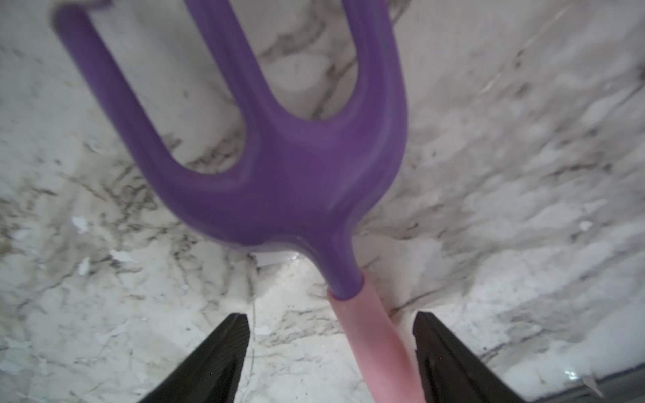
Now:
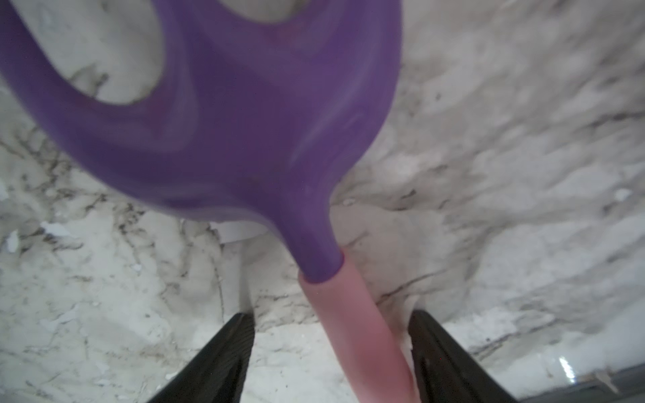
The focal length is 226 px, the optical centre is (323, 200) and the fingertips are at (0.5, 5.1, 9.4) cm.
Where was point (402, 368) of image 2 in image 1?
[410, 371]
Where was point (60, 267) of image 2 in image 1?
[119, 287]
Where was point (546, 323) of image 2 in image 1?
[534, 333]
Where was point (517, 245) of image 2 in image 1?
[503, 266]
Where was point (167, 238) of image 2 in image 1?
[213, 263]
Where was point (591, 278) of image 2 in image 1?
[569, 293]
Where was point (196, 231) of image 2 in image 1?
[237, 257]
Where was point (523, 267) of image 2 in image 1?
[510, 285]
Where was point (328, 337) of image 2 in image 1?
[350, 346]
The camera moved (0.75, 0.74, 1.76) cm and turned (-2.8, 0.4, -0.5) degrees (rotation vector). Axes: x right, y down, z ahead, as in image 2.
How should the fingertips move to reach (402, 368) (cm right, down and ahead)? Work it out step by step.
In image 1: (410, 371)
Lens distortion: small
With the camera's turn undone = (410, 371) rotated by (2.8, -0.4, 0.5) degrees = (404, 355)
Disparity in y = 355 - 368 = -13 px
Pixels from centre = 355 - 200 = 155 px
Depth = (focal length * move down - pixels from centre * move ahead) / disparity = (226 * 0.74 - 155 * 1.76) / (-13) = (167.24 - 272.8) / (-13) = -105.56 / (-13) = 8.1 cm
Right of the camera ≈ 2.8 cm
Down from the camera ≈ 5.7 cm
Offset = (right, down, depth) - fingertips = (2.8, 5.7, 8.1) - (0.5, 5.1, 9.4) = (2.3, 0.6, -1.3) cm
Between the fingers? maybe
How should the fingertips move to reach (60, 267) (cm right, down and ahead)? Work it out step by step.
In image 1: (119, 287)
Lens distortion: small
With the camera's turn undone = (119, 287) rotated by (2.8, -0.4, 0.5) degrees = (119, 273)
Disparity in x = 119 - 60 = 59 px
Pixels from centre = 119 - 323 = -204 px
Depth = (focal length * move right - pixels from centre * move ahead) / disparity = (226 * 0.75 - (-204) * 1.76) / 59 = (169.5 - (-359.04)) / 59 = 528.54 / 59 = 9.0 cm
Right of the camera ≈ -10.5 cm
Down from the camera ≈ 2.5 cm
Offset = (right, down, depth) - fingertips = (-10.5, 2.5, 9.0) - (0.5, 5.1, 9.4) = (-11.0, -2.6, -0.4) cm
Between the fingers? no
